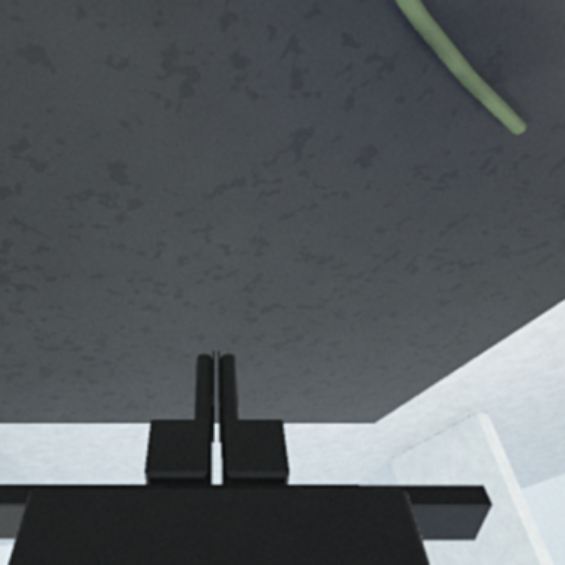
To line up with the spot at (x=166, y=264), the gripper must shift left.
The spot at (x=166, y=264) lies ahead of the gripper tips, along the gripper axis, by 5.6 inches.
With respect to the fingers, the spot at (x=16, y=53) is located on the left.
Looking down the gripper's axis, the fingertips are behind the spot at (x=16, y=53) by 3.4 inches.
